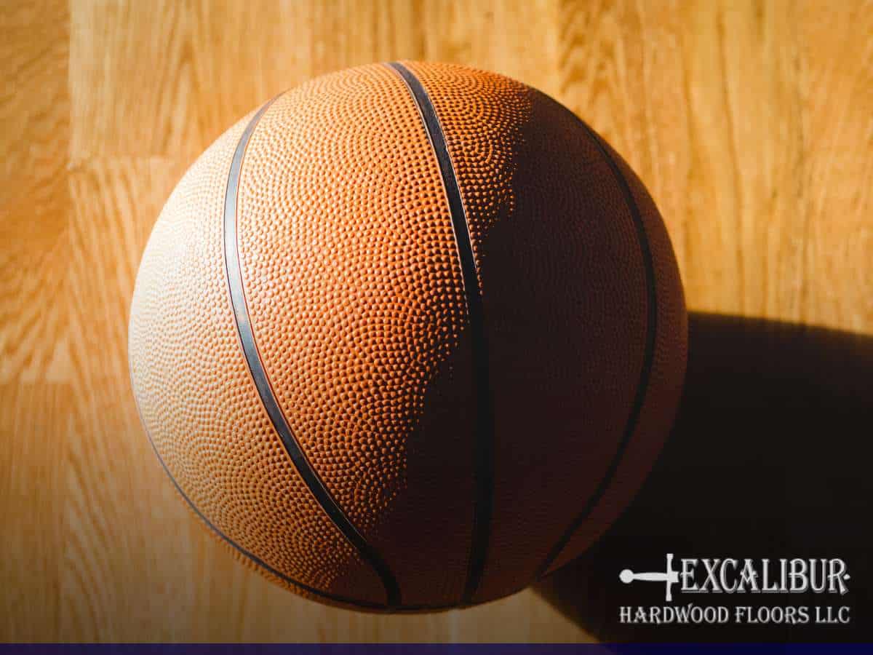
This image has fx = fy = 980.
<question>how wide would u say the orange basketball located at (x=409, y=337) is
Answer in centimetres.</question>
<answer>23.8 centimetres.</answer>
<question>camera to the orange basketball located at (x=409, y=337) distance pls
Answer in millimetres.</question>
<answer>402 millimetres.</answer>
